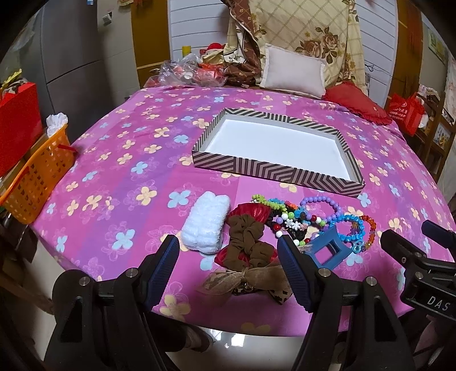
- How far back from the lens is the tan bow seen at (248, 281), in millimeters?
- Somewhere near 150 mm.
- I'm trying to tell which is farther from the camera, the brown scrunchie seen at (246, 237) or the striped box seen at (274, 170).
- The striped box.
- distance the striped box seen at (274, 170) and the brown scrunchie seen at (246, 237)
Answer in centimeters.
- I'd say 14.1 cm.
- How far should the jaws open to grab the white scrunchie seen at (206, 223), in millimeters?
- Probably around 47 mm.
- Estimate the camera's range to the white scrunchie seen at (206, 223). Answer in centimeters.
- 20.3 cm from the camera.
